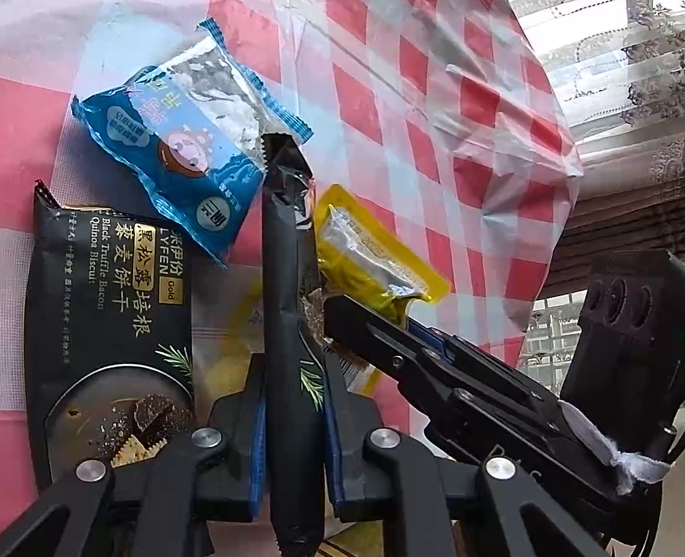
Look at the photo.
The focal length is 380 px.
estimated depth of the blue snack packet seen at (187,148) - 11.9 cm
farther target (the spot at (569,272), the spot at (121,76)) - the spot at (569,272)
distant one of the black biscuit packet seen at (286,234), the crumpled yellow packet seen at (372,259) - the crumpled yellow packet
